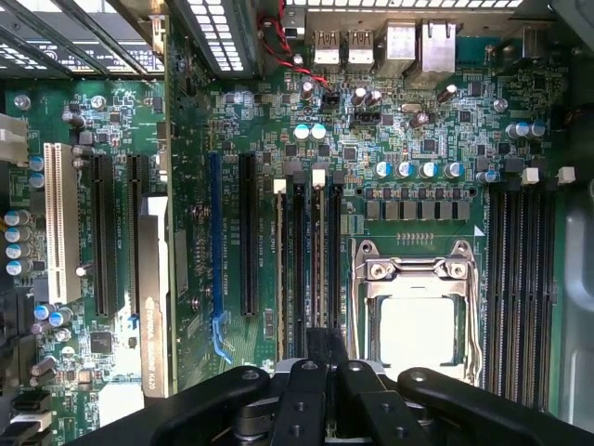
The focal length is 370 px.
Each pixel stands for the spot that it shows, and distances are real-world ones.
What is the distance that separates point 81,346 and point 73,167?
102 millimetres

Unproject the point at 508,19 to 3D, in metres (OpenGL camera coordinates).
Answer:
(0.104, 0.102, -0.177)

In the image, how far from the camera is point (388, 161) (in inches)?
8.21

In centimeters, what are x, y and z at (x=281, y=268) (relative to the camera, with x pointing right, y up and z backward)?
(-0.8, -2.3, -20.5)

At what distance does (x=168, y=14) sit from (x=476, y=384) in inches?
9.53

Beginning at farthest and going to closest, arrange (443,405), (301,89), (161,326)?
(301,89) > (161,326) > (443,405)

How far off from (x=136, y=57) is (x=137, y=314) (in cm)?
14.4

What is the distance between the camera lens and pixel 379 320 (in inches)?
8.16

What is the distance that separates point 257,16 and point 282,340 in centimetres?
16.8

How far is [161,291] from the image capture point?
14.0 cm

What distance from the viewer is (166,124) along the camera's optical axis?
0.135 meters

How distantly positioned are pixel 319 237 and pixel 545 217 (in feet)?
0.433

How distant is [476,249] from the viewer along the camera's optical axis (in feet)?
0.697

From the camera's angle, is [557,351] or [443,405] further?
[557,351]

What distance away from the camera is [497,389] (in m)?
0.215

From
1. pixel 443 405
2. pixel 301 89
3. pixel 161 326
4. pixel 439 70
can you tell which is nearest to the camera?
pixel 443 405

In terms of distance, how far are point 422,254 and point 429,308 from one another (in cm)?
3.1

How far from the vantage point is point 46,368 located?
0.672 feet

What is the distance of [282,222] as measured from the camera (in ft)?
0.669

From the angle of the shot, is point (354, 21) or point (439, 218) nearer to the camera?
point (354, 21)

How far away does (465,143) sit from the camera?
0.210 m

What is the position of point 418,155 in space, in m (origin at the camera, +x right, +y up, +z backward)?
(0.070, 0.041, -0.209)
